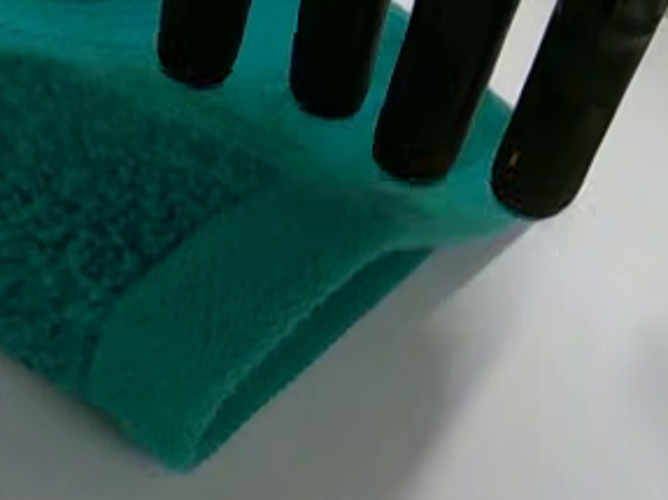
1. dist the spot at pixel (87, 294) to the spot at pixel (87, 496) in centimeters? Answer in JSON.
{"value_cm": 3}
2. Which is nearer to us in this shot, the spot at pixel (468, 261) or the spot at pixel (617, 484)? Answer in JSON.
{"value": "spot at pixel (617, 484)"}
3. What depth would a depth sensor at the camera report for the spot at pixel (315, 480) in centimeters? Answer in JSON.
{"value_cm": 15}
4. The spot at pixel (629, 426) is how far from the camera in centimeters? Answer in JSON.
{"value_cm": 21}
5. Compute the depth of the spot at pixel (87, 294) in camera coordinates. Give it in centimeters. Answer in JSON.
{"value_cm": 14}
